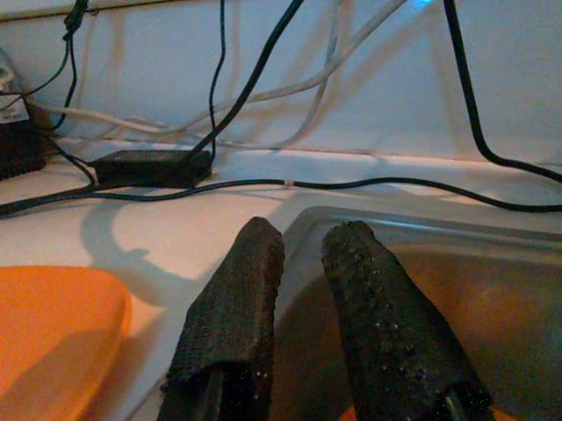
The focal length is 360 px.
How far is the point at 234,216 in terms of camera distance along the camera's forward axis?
1.067 feet

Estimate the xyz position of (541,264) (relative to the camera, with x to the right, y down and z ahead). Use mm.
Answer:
(187, 42, 246)

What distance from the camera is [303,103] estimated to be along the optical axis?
0.358m

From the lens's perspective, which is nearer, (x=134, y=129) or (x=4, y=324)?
(x=4, y=324)

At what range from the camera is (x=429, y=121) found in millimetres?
321

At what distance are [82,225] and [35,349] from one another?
166mm

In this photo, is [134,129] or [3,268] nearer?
[3,268]

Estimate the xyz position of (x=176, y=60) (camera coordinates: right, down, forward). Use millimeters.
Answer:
(-113, -161, 386)

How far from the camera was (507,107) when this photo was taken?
29.1 cm

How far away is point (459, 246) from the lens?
0.265 m

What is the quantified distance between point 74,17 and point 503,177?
1.410 feet

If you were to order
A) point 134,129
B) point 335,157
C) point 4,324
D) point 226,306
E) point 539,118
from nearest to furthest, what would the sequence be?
1. point 226,306
2. point 4,324
3. point 539,118
4. point 335,157
5. point 134,129

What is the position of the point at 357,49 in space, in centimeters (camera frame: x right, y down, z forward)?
(7.1, -14.1, 31.3)

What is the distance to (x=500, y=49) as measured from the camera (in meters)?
0.276

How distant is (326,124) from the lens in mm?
361

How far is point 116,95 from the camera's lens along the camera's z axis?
44.2 cm

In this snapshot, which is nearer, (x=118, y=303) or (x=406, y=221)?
(x=118, y=303)

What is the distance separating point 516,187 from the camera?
0.996ft

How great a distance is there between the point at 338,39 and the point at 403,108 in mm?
87

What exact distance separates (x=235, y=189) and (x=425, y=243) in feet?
0.680

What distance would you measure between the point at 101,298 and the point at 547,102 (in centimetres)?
35.7

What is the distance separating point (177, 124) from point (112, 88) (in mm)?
103

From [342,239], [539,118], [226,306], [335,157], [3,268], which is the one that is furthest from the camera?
[335,157]
